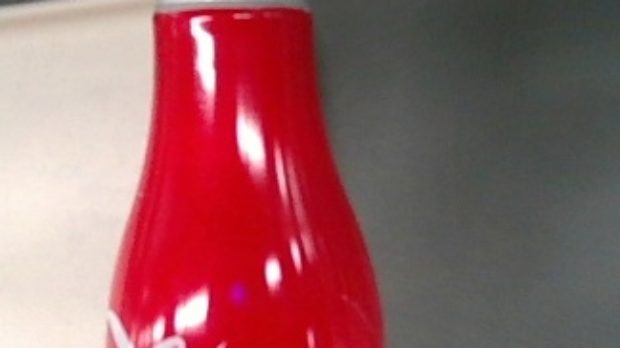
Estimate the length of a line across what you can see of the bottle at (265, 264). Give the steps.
Physical span ≈ 4.3 cm
Edges: (117, 264), (370, 264)
Apparent span = 370 - 117 = 253 px
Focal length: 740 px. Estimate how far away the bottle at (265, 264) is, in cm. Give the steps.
Depth = focal length · physical span / apparent span = 740 · 4.3 / 253 = 12.6 cm
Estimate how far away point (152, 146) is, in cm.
12.4
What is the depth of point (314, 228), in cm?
12.0
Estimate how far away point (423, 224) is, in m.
0.254
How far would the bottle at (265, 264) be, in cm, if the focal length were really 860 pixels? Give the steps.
Depth = focal length · physical span / apparent span = 860 · 4.3 / 253 = 14.6 cm
